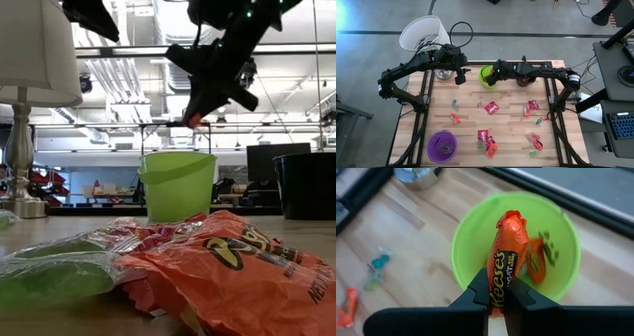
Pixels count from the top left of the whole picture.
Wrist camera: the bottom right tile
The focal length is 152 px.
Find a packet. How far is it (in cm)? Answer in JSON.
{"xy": [506, 267], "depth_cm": 7.9}
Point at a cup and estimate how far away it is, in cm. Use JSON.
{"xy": [476, 238], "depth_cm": 23.4}
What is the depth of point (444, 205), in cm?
36.0
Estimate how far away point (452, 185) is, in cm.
37.4
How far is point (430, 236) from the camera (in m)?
0.342
